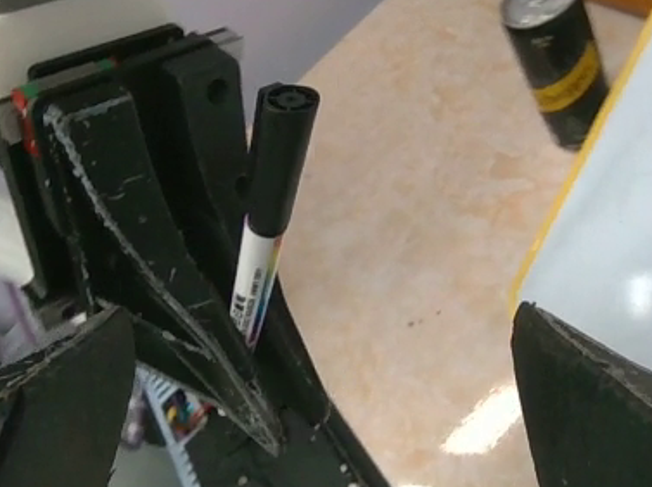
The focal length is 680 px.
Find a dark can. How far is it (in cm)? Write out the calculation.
Pixel: (543, 14)
Edges: (524, 69), (597, 47)
Size in pixels = sqrt((597 - 524)^2 + (69 - 47)^2) = 76 px
Physical size: about 5.2 cm
Distance = focal length * physical size / size in pixels = 680 * 5.2 / 76 = 46.5 cm
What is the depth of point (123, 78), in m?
0.193
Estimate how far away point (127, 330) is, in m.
0.139
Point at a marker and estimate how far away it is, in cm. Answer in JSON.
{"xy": [286, 109], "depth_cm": 14.1}
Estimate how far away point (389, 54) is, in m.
0.759
